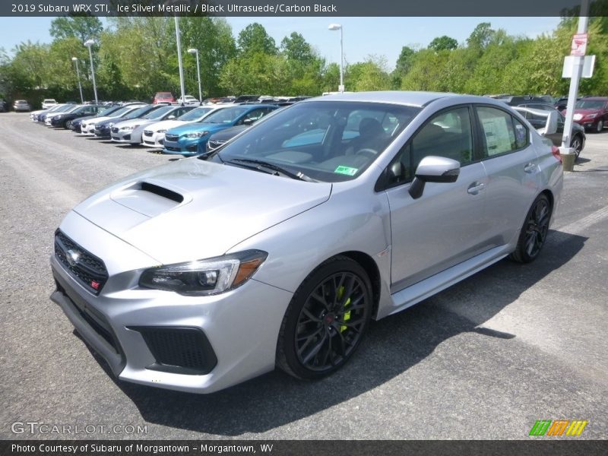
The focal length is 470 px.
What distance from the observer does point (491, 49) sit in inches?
2462

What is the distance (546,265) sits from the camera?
15.7 feet

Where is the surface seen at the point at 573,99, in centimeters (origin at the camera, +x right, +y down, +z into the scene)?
(579, -275, 1001)

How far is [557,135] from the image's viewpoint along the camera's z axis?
37.3ft

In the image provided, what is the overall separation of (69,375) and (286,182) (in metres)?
1.78

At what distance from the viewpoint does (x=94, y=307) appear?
7.88 ft

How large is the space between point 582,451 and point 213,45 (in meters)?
70.7

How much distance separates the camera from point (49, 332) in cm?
334

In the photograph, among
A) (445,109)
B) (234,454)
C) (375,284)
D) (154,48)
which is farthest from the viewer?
(154,48)

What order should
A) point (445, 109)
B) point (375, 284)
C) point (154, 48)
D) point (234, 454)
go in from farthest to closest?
1. point (154, 48)
2. point (445, 109)
3. point (375, 284)
4. point (234, 454)

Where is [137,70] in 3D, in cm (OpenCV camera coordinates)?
(-2036, -1924, 5678)

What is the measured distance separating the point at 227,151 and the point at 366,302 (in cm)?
168

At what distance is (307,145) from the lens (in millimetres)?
3529

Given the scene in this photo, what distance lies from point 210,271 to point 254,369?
23.5 inches

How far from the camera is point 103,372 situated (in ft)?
9.45

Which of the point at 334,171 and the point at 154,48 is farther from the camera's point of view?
the point at 154,48

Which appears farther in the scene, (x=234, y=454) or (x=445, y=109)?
(x=445, y=109)

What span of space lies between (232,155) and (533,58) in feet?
110

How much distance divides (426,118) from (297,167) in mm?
1007

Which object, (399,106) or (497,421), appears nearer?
(497,421)

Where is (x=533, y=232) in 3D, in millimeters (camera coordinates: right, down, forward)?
(2318, 50, 4691)

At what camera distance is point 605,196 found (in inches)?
310

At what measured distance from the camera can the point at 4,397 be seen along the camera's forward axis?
8.70 ft
